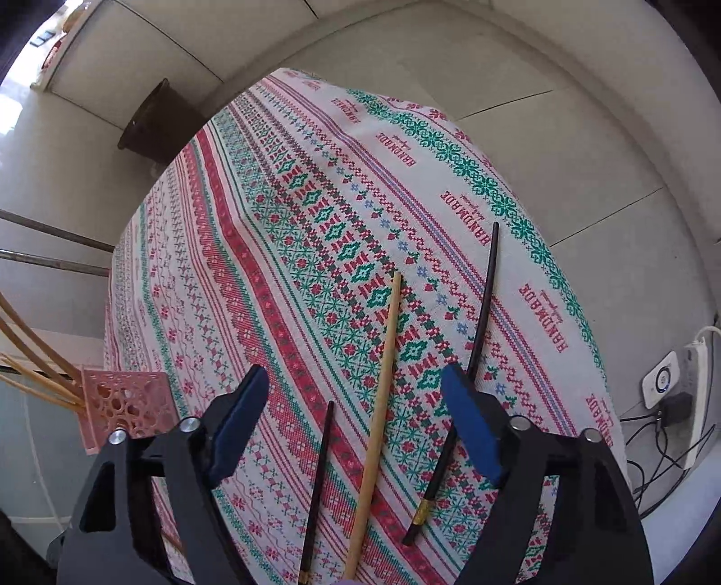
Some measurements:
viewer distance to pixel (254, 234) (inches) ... 7.8
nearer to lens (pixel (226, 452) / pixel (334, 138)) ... pixel (226, 452)
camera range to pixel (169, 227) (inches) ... 10.3
